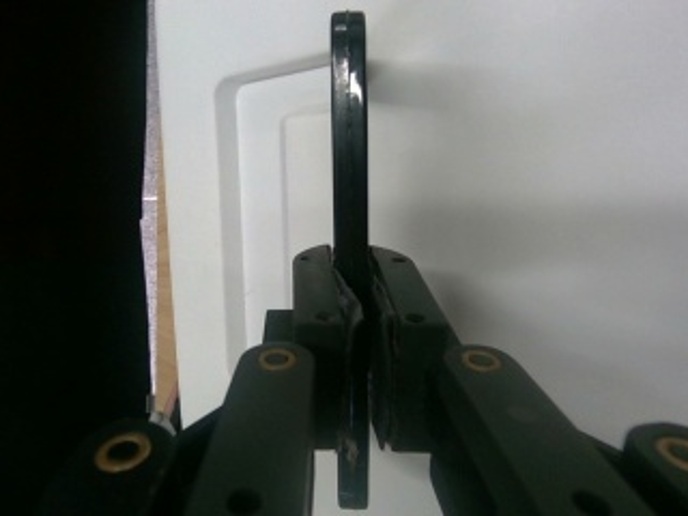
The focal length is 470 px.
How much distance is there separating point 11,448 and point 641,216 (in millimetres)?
1037

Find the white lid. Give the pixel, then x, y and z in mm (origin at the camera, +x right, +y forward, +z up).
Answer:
(551, 216), at (102, 238, 21)

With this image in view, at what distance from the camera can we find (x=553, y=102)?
0.762 ft

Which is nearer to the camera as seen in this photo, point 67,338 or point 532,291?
point 532,291

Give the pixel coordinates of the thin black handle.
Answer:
[349,130]

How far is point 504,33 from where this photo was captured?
0.241 metres

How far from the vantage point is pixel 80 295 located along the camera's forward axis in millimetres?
910

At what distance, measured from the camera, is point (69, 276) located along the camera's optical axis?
890mm

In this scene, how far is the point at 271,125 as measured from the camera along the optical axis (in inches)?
11.08

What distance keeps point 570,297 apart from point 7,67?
0.943m

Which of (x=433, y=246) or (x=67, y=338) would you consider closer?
(x=433, y=246)

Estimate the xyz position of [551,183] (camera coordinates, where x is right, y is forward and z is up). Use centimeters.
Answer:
(10.1, 23.7, 3.6)

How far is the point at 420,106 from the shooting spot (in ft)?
0.883

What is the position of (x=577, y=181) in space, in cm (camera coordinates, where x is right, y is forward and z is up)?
(11.0, 23.1, 3.6)

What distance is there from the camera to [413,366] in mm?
78

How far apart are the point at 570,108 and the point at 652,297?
0.095 meters

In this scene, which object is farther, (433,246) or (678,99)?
(433,246)

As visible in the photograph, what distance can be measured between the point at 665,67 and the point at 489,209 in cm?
9.4

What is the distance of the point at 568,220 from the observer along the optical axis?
0.767 feet
